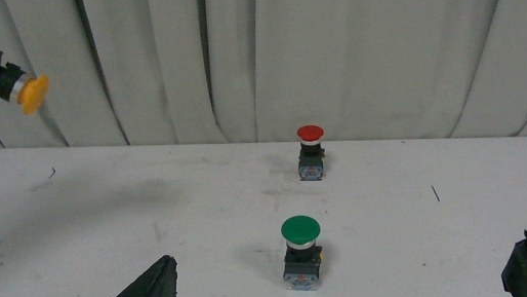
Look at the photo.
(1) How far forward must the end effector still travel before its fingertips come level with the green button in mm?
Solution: 235 mm or so.
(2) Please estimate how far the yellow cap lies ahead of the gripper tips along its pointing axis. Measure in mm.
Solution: 254 mm.
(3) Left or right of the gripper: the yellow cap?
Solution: Left.
